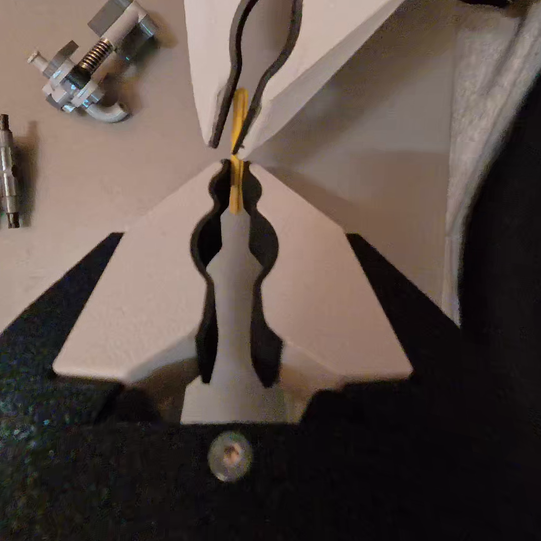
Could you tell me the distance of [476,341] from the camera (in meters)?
0.225

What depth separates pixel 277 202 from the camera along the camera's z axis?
10.8 centimetres

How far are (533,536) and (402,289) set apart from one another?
0.042 metres

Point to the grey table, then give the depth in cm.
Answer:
(57,232), 17.9 cm

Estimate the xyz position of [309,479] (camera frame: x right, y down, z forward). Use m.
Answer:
(0.004, 0.026, 0.054)

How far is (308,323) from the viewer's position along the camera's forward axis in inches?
3.04

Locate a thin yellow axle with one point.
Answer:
[239, 112]

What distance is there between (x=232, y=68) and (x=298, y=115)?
0.097 m

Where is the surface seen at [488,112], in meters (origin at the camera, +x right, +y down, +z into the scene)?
(0.133, -0.100, 0.226)

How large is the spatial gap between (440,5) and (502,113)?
0.083m

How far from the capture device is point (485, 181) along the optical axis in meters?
0.232

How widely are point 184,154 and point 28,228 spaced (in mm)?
90

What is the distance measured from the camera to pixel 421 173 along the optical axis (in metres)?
0.188

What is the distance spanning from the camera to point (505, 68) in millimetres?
227

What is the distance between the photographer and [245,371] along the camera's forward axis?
190 mm

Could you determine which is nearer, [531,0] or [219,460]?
[219,460]

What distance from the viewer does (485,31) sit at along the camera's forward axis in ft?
0.800

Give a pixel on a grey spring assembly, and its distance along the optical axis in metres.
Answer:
(95, 60), 0.144 metres
